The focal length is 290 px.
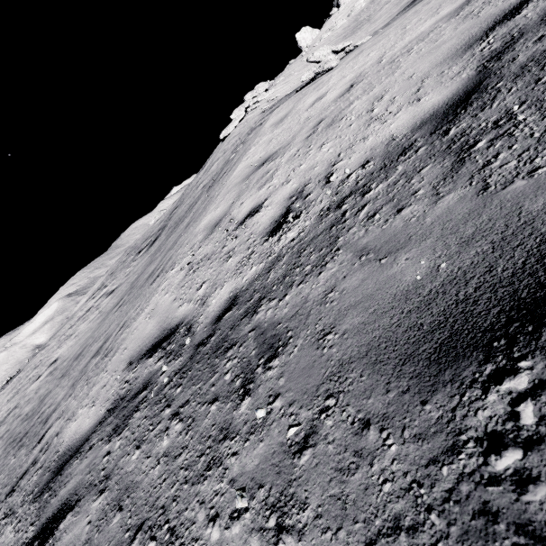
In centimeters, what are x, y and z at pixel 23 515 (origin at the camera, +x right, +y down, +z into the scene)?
(-273, 265, 315)

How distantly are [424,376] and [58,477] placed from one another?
4110mm

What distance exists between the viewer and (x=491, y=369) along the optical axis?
0.91 meters

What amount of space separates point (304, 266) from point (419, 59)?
13.0 feet

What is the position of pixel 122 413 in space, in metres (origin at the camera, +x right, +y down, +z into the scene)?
(-1.68, 1.56, 3.21)

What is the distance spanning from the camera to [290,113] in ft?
24.9

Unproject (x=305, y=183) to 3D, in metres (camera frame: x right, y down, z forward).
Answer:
(0.45, -1.26, 4.02)

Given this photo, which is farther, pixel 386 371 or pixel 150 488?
pixel 150 488

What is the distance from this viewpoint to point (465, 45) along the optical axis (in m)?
3.47

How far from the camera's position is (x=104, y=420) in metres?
3.54

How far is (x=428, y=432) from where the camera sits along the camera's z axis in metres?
0.91

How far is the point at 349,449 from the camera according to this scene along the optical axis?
1.05 metres

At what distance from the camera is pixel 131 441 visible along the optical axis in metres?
2.47

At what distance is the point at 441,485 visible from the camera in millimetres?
794

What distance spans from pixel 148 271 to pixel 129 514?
896 centimetres

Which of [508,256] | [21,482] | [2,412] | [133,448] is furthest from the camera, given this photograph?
[2,412]

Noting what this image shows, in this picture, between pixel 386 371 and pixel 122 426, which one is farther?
pixel 122 426

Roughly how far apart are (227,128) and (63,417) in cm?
2307

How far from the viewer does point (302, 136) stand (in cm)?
548

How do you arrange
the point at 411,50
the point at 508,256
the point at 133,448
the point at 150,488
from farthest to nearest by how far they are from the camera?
the point at 411,50, the point at 133,448, the point at 150,488, the point at 508,256

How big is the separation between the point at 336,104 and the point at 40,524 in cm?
723

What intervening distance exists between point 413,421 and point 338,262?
4.28ft

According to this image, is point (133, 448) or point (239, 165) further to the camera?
point (239, 165)
